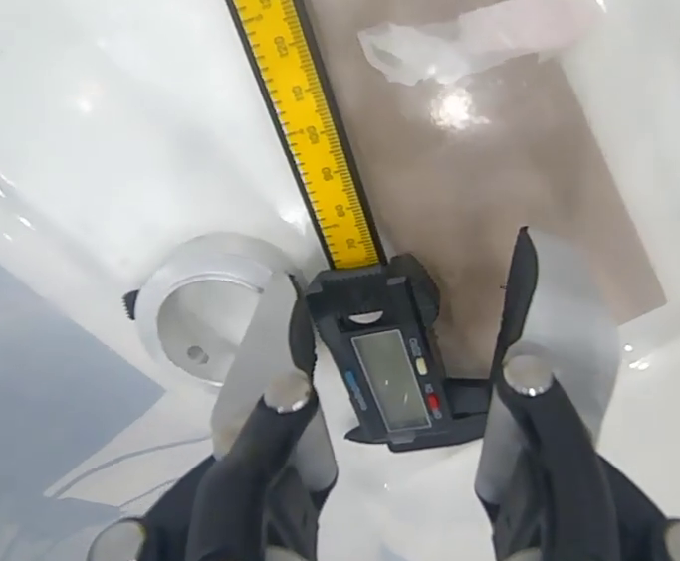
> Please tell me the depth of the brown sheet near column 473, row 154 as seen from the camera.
About 0.117 metres.
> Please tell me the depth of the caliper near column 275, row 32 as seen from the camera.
About 0.104 metres.
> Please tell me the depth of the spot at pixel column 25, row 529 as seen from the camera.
About 0.249 metres.
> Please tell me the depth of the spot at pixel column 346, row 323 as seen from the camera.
About 0.131 metres.
